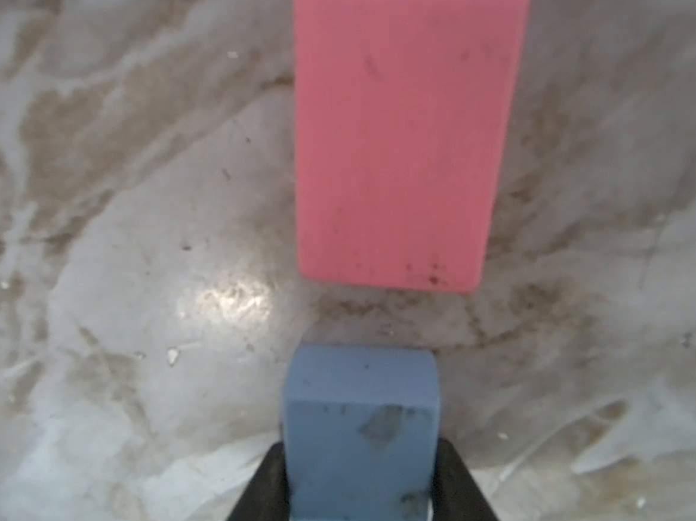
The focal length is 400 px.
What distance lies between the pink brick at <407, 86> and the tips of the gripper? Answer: 8.1 cm
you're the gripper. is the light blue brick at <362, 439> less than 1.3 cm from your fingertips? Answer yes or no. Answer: no
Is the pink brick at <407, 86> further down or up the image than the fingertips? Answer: up
